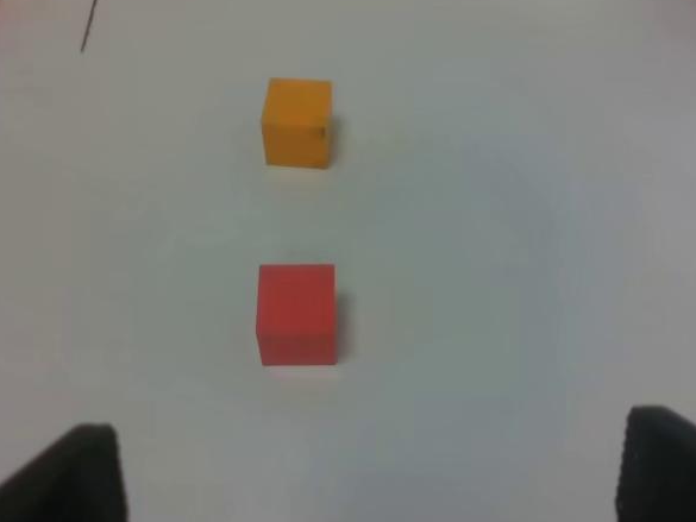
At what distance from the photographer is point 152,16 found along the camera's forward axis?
0.570 meters

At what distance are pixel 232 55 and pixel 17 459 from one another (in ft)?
1.058

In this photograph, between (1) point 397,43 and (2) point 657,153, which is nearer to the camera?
(2) point 657,153

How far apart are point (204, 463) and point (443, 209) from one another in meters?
0.212

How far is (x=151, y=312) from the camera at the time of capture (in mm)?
410

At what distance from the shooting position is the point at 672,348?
40.4 cm

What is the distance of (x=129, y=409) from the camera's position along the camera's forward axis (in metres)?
0.375

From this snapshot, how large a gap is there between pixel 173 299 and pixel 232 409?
0.079m

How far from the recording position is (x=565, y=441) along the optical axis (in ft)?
1.214

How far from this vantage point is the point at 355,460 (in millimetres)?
362

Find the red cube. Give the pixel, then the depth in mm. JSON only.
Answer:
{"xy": [296, 314], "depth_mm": 366}

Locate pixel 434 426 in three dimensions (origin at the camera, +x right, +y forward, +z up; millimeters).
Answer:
(45, 373, -85)

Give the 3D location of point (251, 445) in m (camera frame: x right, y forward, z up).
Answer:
(-0.049, 0.365, -0.093)

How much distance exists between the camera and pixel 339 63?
0.542 meters

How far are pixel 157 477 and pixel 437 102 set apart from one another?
31.5cm

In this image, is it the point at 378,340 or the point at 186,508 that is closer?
the point at 186,508

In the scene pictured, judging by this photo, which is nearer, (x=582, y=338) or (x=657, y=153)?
(x=582, y=338)

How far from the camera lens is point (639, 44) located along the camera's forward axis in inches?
22.07
